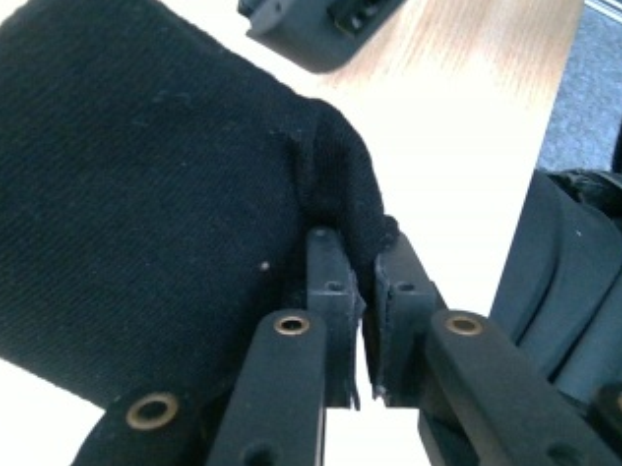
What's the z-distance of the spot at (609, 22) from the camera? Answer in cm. 90.8 centimeters.
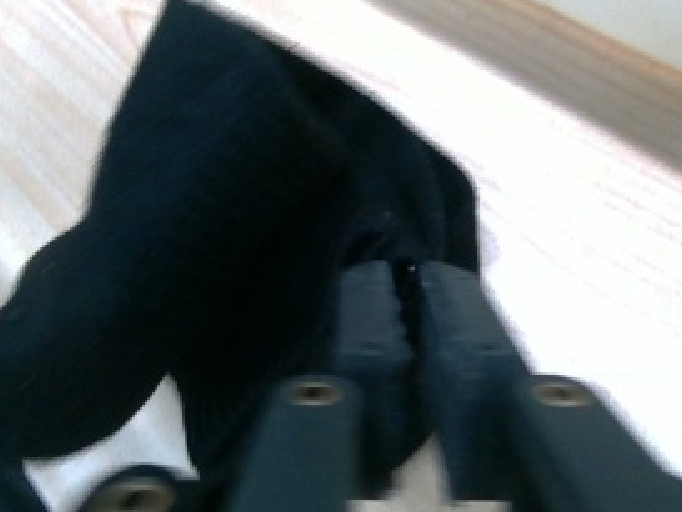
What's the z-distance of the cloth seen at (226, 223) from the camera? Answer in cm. 9.3 centimeters.
